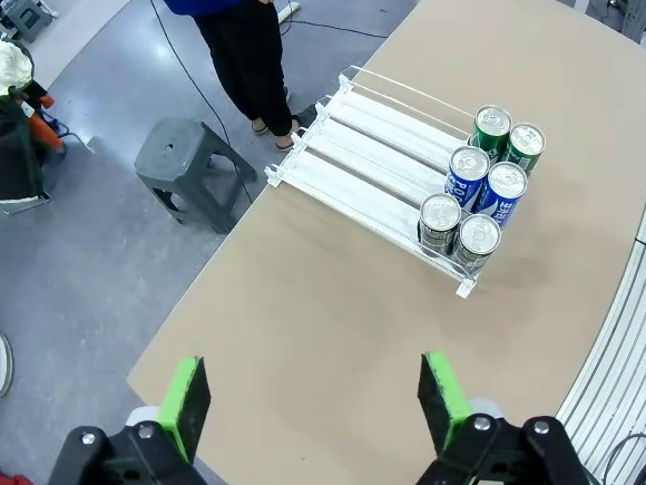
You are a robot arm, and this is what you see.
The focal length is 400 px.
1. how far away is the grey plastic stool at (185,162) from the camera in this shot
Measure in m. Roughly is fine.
about 1.3 metres
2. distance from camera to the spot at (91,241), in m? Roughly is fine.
about 1.8 metres
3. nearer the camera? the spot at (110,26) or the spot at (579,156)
the spot at (579,156)
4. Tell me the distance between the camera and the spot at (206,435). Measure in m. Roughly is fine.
about 0.6 metres
